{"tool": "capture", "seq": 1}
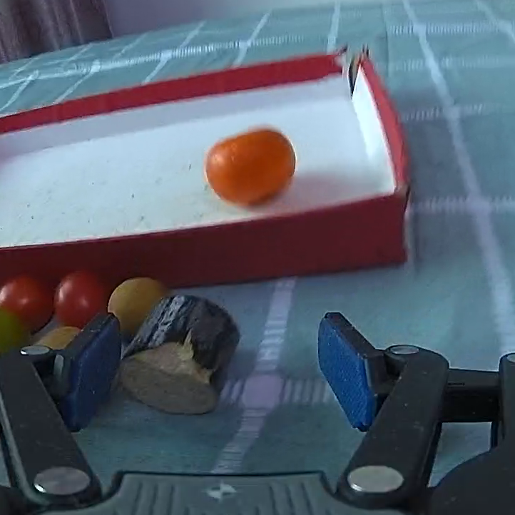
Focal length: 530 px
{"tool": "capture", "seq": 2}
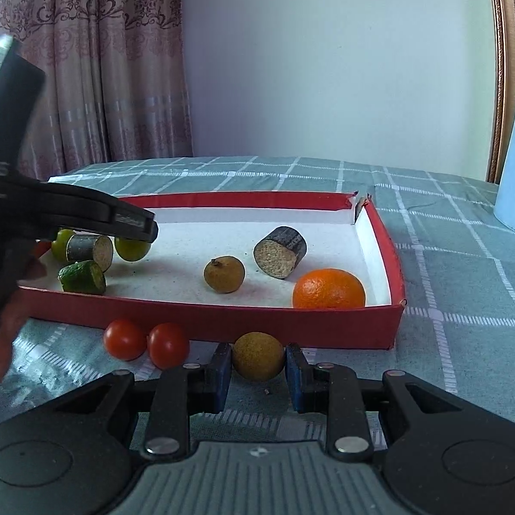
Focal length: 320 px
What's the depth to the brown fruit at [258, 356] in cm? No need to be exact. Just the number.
13

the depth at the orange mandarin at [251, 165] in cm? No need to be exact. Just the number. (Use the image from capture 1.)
26

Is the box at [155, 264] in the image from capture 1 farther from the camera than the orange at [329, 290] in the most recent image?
yes

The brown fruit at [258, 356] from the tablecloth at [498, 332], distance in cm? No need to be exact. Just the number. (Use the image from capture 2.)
19

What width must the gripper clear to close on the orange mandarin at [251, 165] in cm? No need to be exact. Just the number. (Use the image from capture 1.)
5

